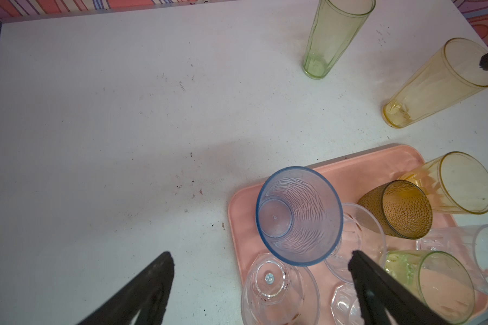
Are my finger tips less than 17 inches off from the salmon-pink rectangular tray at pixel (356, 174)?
Yes.

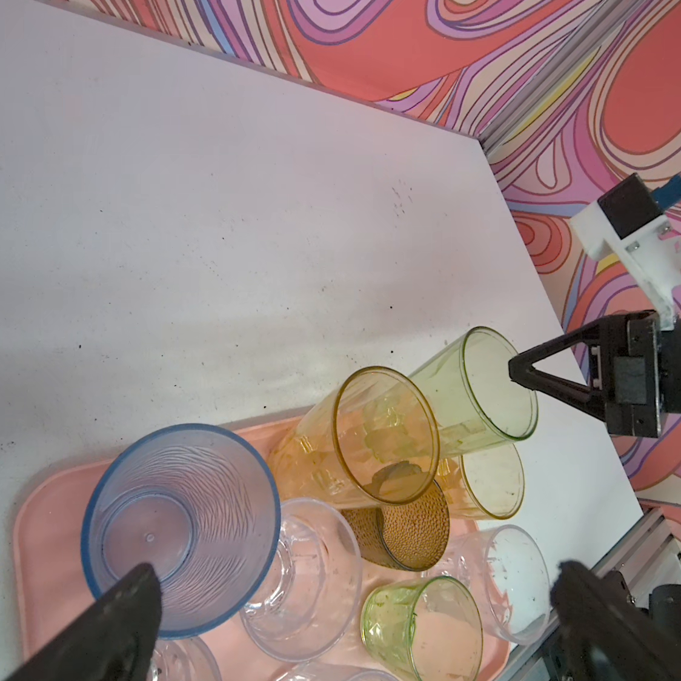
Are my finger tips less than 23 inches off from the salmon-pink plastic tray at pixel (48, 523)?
Yes.

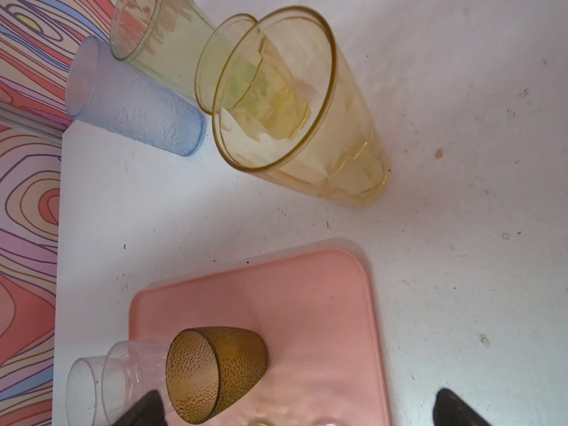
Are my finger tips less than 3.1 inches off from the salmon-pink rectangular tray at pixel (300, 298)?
No.

